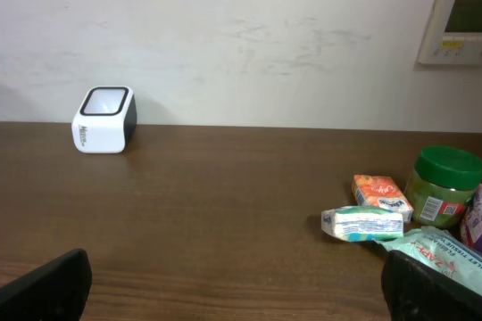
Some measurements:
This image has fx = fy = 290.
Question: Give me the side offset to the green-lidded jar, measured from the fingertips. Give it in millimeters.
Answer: Right by 236 mm

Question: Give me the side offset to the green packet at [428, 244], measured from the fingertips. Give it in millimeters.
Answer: Right by 193 mm

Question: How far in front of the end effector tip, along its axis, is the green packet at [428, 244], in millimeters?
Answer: 153 mm

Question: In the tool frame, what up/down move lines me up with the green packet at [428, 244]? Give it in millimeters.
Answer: Down by 123 mm

